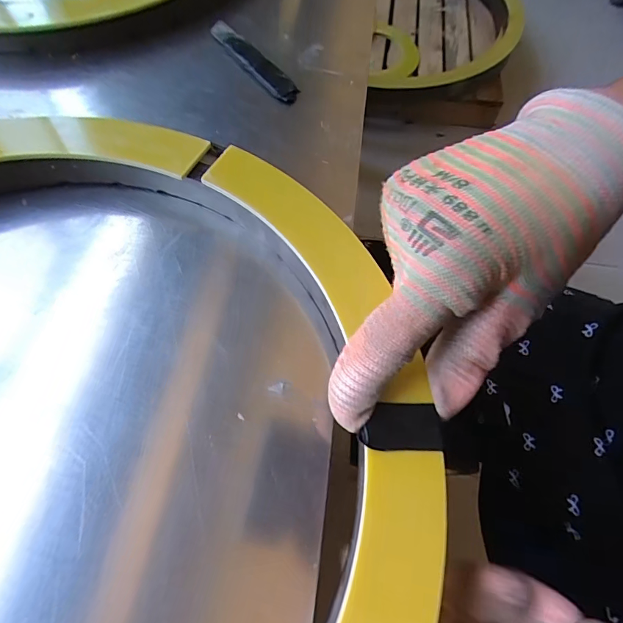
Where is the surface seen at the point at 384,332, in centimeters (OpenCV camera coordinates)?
(2.6, 0.8, 14.9)

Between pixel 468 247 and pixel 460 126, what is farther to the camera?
pixel 460 126

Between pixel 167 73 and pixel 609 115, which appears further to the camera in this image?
pixel 167 73

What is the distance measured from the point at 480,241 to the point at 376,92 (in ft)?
4.384

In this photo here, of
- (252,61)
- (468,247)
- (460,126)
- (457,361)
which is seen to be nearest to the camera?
(468,247)

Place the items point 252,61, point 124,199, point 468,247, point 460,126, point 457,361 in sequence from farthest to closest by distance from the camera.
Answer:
point 460,126, point 252,61, point 124,199, point 457,361, point 468,247

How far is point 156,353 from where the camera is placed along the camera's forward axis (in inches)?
7.79

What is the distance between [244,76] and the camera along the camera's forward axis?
0.297m

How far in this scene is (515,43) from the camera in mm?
1360

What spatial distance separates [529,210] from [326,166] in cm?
14.7

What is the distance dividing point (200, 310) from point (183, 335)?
1.5 centimetres

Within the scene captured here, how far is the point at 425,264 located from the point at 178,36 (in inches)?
11.82

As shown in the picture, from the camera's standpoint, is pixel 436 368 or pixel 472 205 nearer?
pixel 472 205

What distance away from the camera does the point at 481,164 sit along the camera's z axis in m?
0.155

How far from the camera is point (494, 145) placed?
0.163 m

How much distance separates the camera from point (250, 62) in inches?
11.92

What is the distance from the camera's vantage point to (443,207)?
5.78 inches

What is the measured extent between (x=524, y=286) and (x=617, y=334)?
0.308 meters

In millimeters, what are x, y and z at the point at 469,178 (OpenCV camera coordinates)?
(58, -49, 152)

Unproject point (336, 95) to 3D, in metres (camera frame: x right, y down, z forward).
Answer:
(0.018, -0.151, 0.289)

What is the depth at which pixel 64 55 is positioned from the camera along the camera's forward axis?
0.303 metres

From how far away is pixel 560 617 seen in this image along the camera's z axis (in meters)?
0.167

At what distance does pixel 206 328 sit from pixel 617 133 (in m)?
0.190
